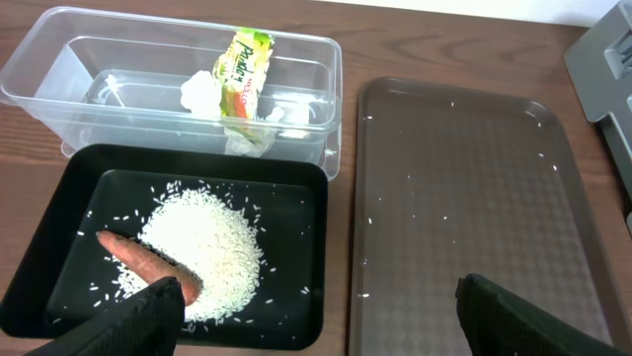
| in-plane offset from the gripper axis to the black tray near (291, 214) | Left: 1.2 in, down: 5.0 in |
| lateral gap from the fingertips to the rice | Left: 4.4 in |
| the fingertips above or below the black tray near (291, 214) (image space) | Below |
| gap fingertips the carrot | 10.7 in |
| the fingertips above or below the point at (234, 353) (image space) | Above |
